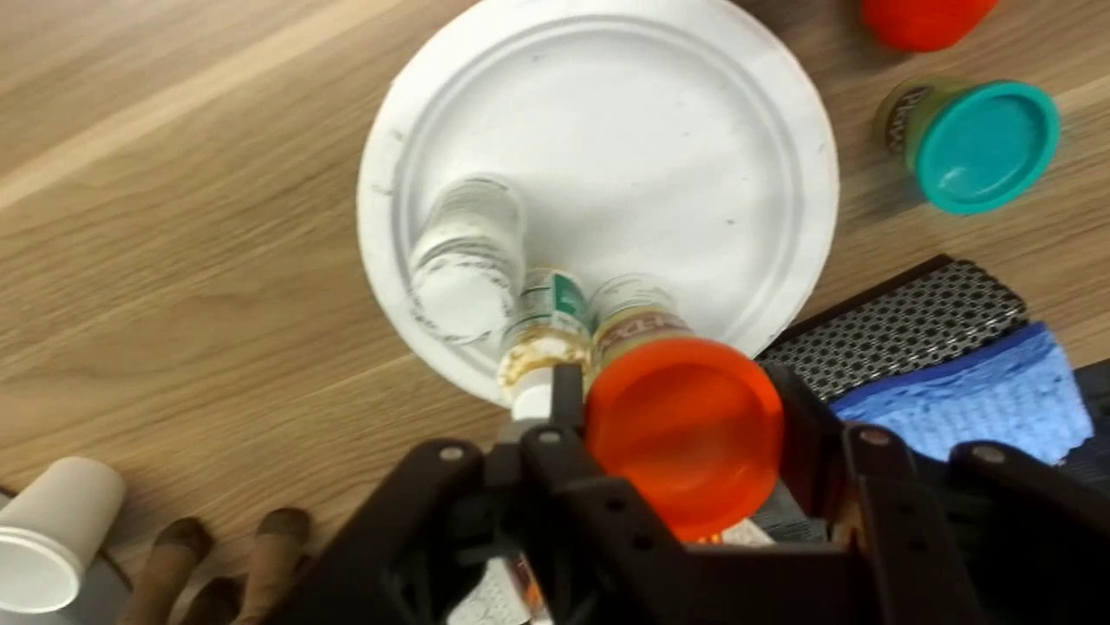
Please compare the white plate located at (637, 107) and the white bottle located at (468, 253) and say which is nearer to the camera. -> the white bottle
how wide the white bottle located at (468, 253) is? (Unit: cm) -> roughly 4 centimetres
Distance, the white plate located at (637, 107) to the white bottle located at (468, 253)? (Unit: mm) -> roughly 111 millimetres
